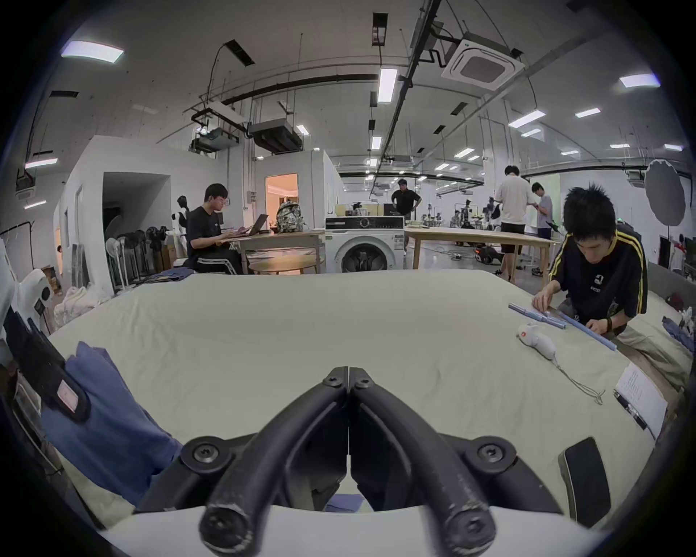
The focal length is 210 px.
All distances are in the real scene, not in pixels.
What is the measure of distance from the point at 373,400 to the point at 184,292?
1006 mm

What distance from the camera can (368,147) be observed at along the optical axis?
290.92 inches

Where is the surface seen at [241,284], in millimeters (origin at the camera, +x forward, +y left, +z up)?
(897, 505, -26)

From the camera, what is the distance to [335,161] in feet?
25.749

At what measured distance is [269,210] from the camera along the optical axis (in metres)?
6.453

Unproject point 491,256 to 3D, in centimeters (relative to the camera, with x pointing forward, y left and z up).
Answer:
(341.6, -281.2, 44.2)

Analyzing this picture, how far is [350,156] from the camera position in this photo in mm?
7676

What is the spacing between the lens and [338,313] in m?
0.601

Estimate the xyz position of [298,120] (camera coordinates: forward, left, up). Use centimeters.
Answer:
(632.3, 193.3, 613.0)

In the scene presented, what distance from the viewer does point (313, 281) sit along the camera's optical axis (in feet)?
2.999

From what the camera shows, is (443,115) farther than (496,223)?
Yes

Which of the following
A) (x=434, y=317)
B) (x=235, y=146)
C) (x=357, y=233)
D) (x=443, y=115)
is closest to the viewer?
(x=434, y=317)

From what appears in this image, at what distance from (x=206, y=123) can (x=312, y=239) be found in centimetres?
527.6

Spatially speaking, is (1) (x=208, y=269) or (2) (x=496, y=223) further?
(2) (x=496, y=223)

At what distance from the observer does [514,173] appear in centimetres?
196.0

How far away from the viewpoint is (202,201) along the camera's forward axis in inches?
178.08

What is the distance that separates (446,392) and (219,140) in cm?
664.0

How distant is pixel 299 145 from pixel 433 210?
547.3cm

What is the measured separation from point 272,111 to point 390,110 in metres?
4.365

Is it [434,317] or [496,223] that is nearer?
[434,317]

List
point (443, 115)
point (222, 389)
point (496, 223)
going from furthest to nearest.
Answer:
1. point (443, 115)
2. point (496, 223)
3. point (222, 389)

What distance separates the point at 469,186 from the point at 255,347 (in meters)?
8.862

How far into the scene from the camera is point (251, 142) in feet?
16.990
